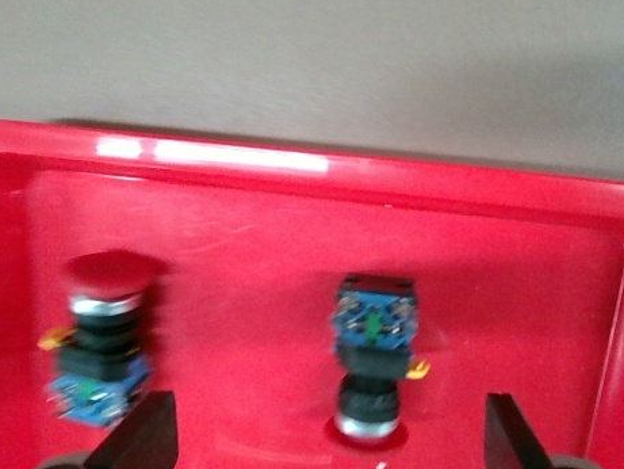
Looking at this photo, what's the depth of the spot at pixel 18,186, in mm? Just the number.
Answer: 265
Next: the spot at pixel 294,153 or the spot at pixel 35,300, which is closer to the camera?
Answer: spot at pixel 294,153
Is the gap between the camera and the spot at pixel 321,386 smaller than 500 mm?
Answer: Yes
Taking 300 mm as the threshold, is the spot at pixel 362,187 beyond it from the camera?
Answer: No
